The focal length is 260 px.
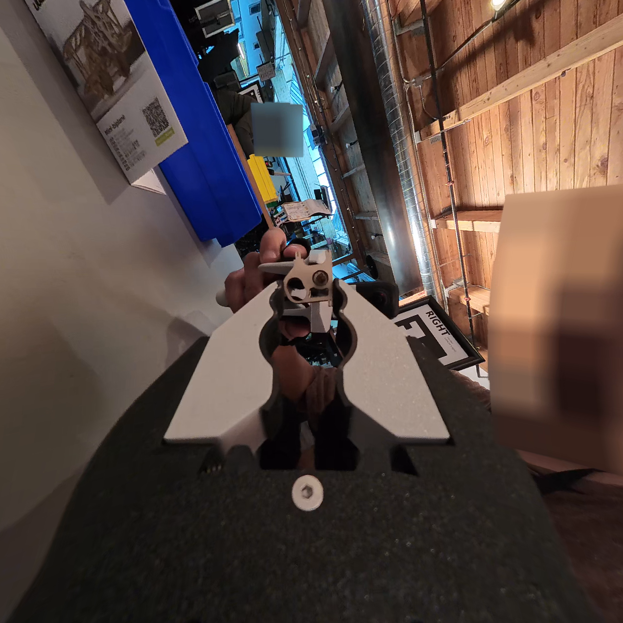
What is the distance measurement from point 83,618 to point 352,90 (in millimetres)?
4907

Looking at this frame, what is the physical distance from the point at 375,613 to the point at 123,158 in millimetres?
338

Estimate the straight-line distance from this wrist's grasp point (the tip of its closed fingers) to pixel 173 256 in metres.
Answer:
0.21

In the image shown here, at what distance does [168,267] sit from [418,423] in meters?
0.28

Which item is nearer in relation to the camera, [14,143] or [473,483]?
[473,483]

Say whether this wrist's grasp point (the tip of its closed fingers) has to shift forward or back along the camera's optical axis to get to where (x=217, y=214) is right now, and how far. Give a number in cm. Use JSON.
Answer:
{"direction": "forward", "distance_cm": 24.2}

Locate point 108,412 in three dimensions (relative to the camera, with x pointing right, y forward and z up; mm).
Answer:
(-106, 137, -53)

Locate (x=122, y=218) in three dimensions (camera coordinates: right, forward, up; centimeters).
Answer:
(-16.2, 22.4, 8.0)

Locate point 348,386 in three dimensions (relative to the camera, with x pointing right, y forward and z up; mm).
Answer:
(11, 76, -22)

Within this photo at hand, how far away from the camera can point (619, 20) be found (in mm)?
1593

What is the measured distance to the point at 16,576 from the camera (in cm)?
8.3

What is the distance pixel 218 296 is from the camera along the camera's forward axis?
1.085 feet

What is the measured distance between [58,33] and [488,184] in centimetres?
412.4

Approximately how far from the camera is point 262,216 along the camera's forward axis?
1819 mm

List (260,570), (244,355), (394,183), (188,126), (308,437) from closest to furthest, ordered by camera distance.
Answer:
1. (260,570)
2. (244,355)
3. (188,126)
4. (308,437)
5. (394,183)

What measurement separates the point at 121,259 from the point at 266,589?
8.97 inches

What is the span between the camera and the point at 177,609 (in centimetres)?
3.7

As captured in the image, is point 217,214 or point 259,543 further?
point 217,214

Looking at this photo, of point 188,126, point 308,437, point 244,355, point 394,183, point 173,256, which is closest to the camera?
point 244,355

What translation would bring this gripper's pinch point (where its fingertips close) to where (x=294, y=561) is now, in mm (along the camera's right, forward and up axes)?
(-3, -111, -54)

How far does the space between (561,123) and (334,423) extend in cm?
344.3

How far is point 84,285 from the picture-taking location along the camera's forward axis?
156mm

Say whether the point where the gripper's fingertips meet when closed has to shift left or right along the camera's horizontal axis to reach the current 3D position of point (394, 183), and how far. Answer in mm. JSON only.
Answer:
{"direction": "right", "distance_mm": 1278}

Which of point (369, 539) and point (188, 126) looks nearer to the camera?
point (369, 539)

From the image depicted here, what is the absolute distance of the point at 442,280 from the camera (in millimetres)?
4184

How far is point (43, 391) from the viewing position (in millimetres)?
111

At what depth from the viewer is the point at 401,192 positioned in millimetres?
4036
